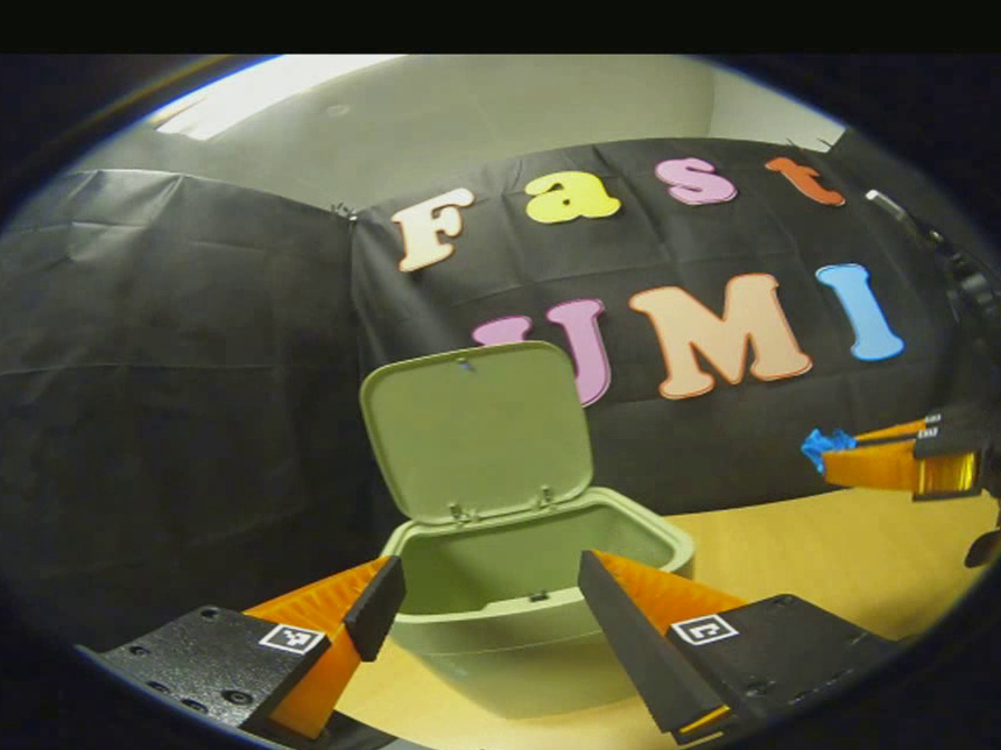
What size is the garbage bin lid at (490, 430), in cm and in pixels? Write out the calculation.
Actual span: about 21.2 cm
Edges: (376, 454), (582, 412)
Span in the image = sqrt((582 - 376)^2 + (454 - 412)^2) = 210 px
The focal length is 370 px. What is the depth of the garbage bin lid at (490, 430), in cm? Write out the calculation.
Distance = focal length * actual span / span in the image = 370 * 21.2 / 210 = 37.4 cm
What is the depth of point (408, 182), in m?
1.154
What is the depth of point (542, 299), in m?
0.803
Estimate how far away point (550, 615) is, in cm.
18.3
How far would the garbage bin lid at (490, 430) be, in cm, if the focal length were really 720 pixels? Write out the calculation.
Distance = focal length * actual span / span in the image = 720 * 21.2 / 210 = 72.7 cm
